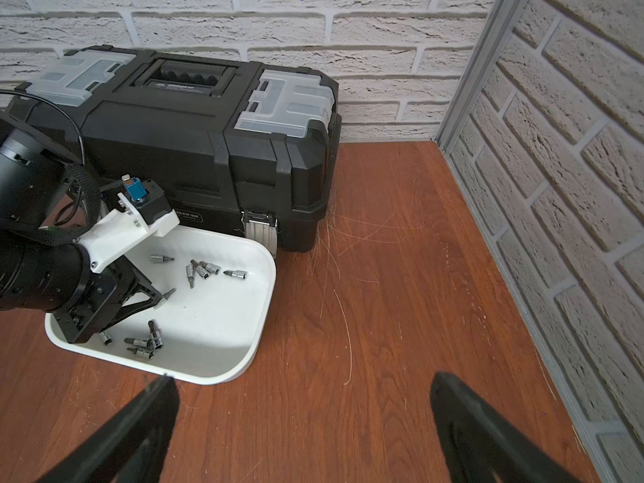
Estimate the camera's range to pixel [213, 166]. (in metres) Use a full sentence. The camera is separated from pixel [213, 166] by 0.301 m.
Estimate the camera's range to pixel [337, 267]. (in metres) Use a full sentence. The camera is separated from pixel [337, 267] by 0.412 m.
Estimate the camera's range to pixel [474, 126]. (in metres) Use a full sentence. The camera is separated from pixel [474, 126] by 0.545 m.
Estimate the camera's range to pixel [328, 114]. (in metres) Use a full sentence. The camera is separated from pixel [328, 114] by 0.322 m.
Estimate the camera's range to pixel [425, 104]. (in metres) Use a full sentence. The camera is separated from pixel [425, 104] by 0.562 m.
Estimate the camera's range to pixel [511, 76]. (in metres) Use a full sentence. The camera is separated from pixel [511, 76] by 0.447 m.
